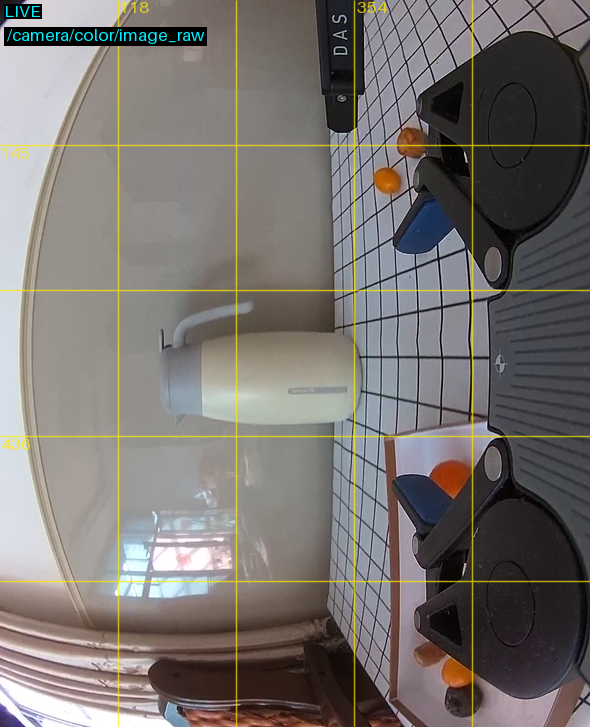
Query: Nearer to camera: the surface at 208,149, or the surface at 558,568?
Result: The surface at 558,568
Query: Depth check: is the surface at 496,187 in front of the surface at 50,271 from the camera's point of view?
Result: Yes
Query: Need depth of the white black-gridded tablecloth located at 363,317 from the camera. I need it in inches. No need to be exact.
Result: About 18 inches
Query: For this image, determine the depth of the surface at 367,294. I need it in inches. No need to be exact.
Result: About 18 inches
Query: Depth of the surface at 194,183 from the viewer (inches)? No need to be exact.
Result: About 20 inches
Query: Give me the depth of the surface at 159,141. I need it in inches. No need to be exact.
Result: About 19 inches
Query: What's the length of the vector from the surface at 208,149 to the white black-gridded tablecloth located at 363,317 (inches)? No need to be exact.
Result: About 17 inches
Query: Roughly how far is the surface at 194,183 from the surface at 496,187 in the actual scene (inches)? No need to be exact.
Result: About 24 inches
